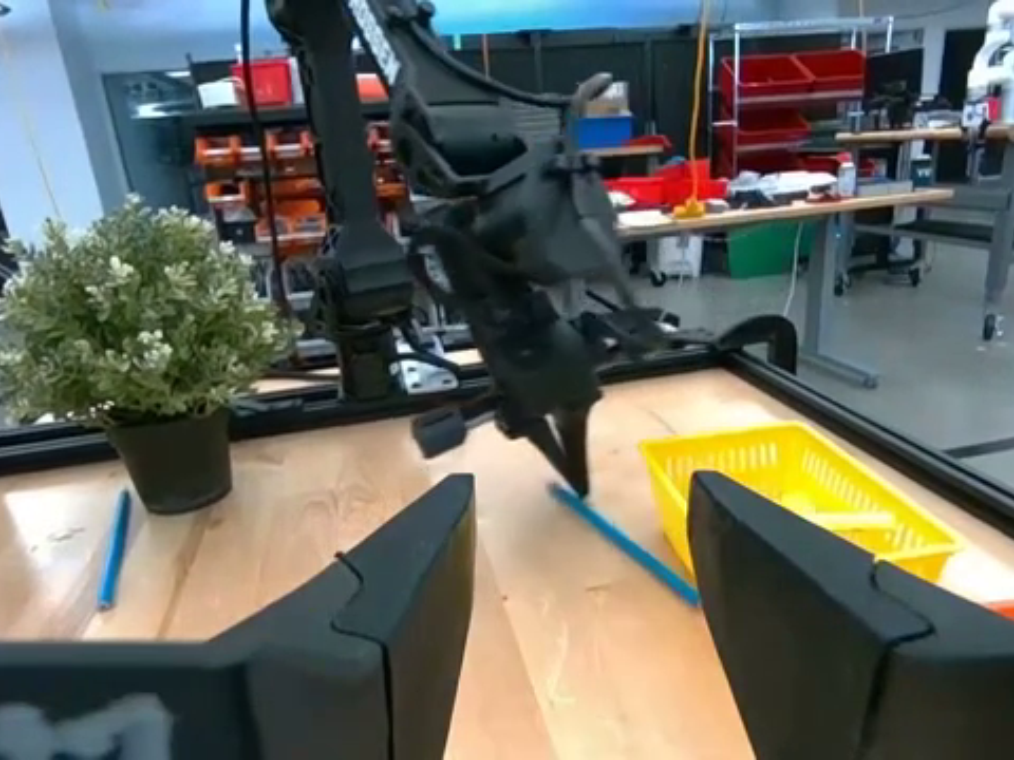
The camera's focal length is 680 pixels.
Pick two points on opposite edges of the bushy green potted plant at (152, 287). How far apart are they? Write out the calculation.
Physical span ≈ 16.0 cm
Endpoints: (96, 425), (184, 212)
Span in the image = √((184 - 96)² + (425 - 212)²) = 230 px
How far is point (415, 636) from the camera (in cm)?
6.8
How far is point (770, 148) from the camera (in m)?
4.662
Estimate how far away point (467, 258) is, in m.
0.414
